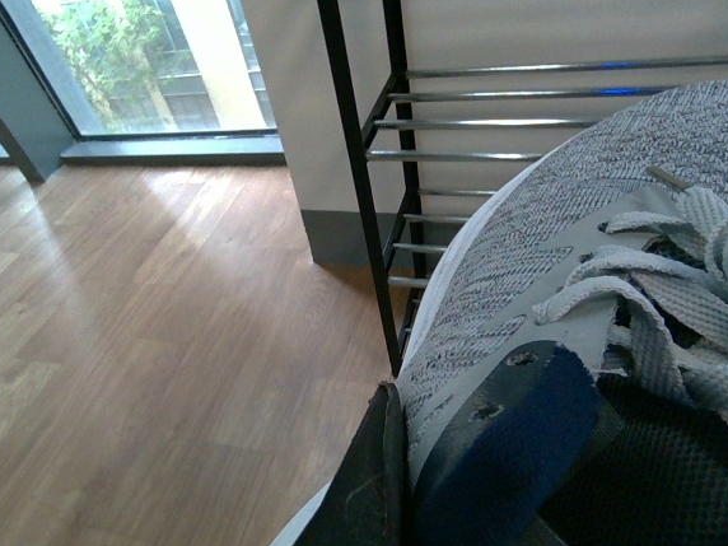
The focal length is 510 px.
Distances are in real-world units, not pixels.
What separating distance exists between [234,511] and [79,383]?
38.8 centimetres

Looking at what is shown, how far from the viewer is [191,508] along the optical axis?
0.624 meters

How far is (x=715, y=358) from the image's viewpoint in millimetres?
80

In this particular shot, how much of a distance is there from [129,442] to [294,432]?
9.81 inches

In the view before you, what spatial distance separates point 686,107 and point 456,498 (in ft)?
0.433

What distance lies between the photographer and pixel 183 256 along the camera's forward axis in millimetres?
1039

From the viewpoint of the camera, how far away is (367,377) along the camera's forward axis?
2.364 feet

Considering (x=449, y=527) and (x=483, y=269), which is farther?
(x=483, y=269)

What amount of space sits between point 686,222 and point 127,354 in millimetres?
896

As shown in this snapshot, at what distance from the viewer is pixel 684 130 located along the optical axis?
0.132 meters

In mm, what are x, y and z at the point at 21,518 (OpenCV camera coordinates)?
(-461, 330, 658)

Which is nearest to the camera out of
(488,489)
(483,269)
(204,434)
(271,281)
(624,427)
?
(488,489)

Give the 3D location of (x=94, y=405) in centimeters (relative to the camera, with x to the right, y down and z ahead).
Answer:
(-42.1, 20.7, 77.7)

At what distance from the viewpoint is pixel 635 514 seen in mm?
84

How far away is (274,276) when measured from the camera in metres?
0.932

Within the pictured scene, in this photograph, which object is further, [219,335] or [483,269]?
[219,335]

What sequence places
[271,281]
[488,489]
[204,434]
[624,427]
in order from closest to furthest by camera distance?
[488,489] → [624,427] → [204,434] → [271,281]

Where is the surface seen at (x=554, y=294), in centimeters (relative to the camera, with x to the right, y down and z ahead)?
(3.4, 0.4, 9.2)

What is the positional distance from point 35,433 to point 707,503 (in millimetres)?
904

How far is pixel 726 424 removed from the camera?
0.079 metres

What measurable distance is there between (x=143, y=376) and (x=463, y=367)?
2.690ft

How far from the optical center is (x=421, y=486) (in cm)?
7.0

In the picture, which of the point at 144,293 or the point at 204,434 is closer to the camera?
the point at 204,434
